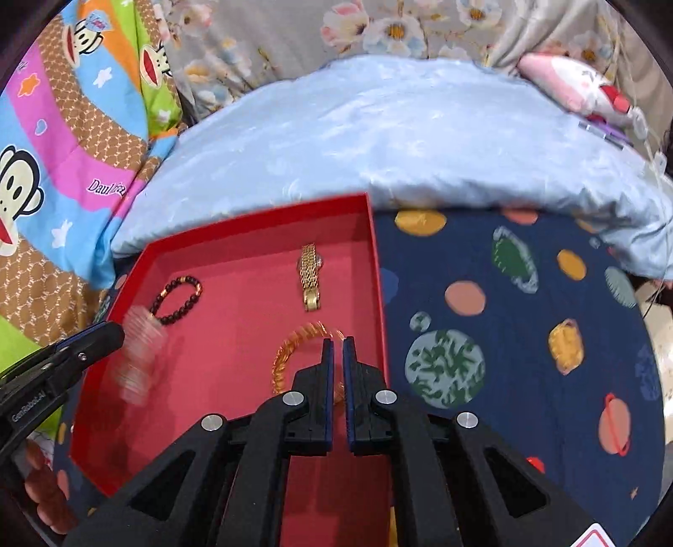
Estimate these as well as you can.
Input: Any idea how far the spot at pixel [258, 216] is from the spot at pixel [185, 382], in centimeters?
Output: about 15.1 cm
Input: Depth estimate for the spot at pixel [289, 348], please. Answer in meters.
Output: about 0.172 m
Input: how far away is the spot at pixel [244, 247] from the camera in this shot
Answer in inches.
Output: about 9.2 in
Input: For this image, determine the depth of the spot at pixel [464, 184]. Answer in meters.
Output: about 0.211 m
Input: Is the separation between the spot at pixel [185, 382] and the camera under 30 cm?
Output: yes
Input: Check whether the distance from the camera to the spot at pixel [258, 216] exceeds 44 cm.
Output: no
